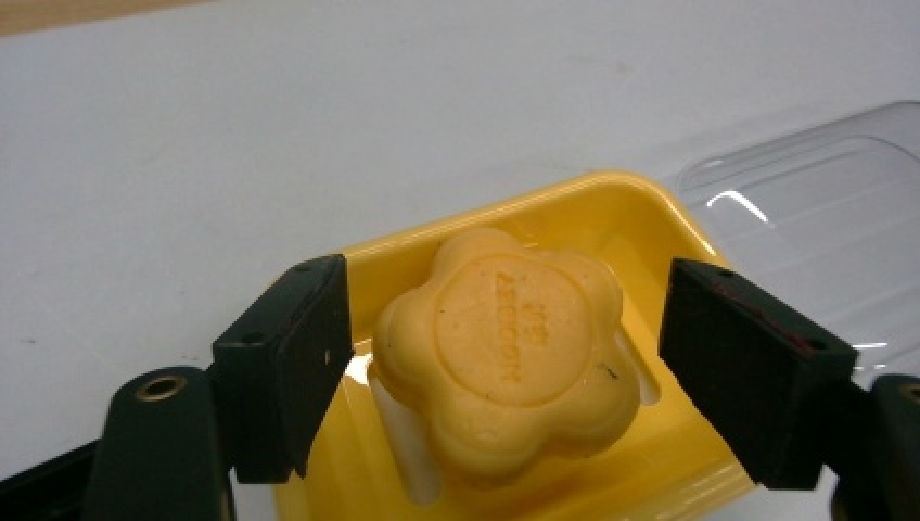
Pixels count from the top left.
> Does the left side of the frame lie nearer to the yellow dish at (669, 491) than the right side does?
no
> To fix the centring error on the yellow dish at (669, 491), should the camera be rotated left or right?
right
